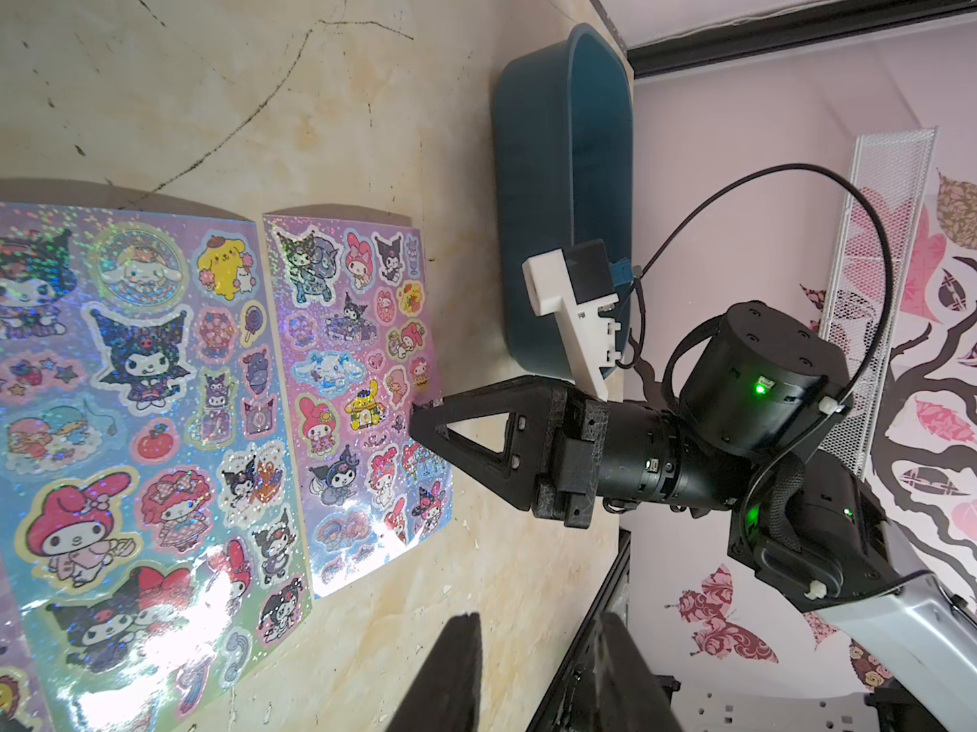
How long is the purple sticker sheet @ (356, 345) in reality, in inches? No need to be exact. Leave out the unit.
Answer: 7
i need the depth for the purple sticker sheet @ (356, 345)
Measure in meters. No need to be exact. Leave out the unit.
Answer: 0.22
